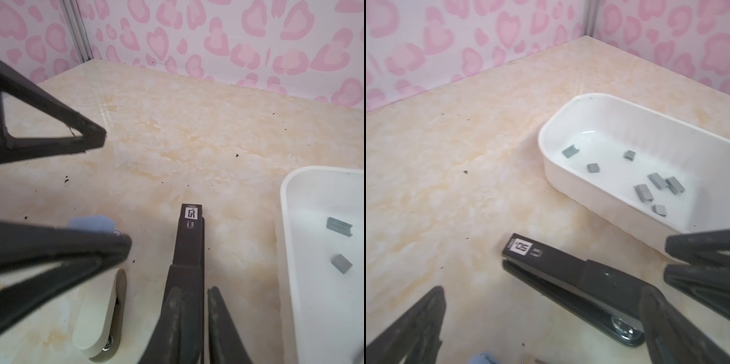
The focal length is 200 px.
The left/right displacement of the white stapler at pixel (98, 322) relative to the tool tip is 7.0 centimetres to the left.
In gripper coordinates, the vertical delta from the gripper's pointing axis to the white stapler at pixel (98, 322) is 7.1 centimetres down.
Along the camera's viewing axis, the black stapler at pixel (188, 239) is 18.7 centimetres out.
